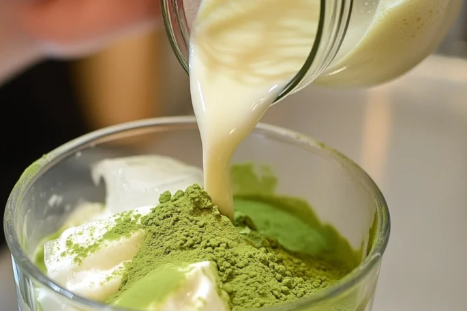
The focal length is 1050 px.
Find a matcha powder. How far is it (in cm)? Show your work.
Position in the image: (226, 249)
Opposite edges: (142, 224), (330, 283)
Size in the image = √((330 − 142)² + (283 − 224)²) = 197 px
Physical size ≈ 4.5 cm
Distance from the camera = focal length × physical size / size in the image = 1050 × 4.5 / 197 = 24.0 cm
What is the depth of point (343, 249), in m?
0.273
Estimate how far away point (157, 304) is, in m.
0.215
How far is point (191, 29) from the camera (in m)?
0.269
